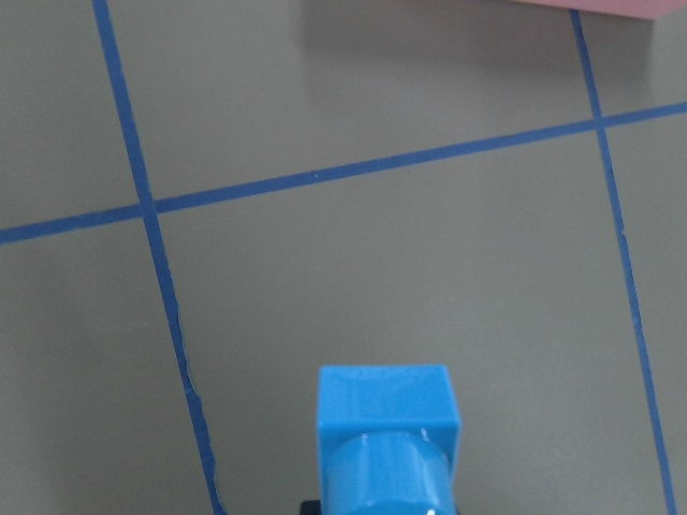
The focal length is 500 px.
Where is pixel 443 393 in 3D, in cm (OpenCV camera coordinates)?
(2.6, 3.5, 13.1)

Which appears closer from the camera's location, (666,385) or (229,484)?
(229,484)

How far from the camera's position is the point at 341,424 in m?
0.126

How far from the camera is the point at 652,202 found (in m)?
0.471

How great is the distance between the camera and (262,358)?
0.383 meters

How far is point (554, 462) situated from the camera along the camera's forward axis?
444 millimetres

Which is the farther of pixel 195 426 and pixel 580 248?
pixel 580 248

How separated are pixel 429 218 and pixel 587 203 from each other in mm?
155

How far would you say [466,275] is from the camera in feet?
1.395

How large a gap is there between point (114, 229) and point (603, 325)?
0.423 meters

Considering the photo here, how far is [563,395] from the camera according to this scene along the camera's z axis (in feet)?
1.465

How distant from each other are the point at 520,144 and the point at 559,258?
0.107 metres

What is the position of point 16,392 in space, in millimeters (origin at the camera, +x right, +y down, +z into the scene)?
(-226, 91, 343)

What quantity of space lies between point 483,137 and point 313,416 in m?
0.273

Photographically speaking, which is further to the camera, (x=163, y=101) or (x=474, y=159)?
(x=474, y=159)

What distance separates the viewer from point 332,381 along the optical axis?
0.138 metres

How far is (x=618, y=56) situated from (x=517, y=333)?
10.87 inches

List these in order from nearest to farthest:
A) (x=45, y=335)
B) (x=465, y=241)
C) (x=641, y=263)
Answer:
1. (x=45, y=335)
2. (x=465, y=241)
3. (x=641, y=263)

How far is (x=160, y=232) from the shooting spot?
1.203 feet

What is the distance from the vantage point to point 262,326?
38.4cm

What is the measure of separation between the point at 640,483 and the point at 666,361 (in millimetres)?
117

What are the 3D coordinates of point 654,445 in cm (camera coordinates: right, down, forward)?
(29.3, 17.6, 47.0)

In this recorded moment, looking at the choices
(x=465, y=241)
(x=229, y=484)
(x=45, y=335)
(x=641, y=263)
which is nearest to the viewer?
(x=45, y=335)
